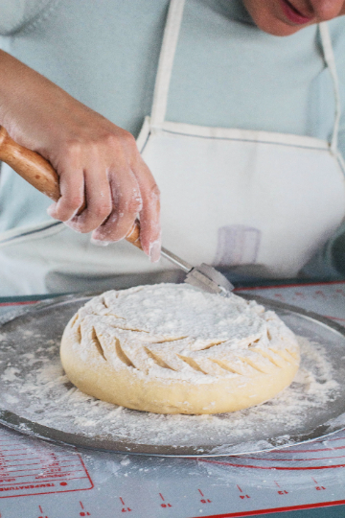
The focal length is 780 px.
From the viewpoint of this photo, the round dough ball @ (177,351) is 0.590 metres away.
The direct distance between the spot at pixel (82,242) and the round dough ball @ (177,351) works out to 0.262 metres.
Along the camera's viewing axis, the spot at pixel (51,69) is 0.774 metres out.
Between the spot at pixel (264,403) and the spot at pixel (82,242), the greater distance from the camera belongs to the spot at pixel (82,242).
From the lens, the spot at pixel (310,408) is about 0.594 metres away.
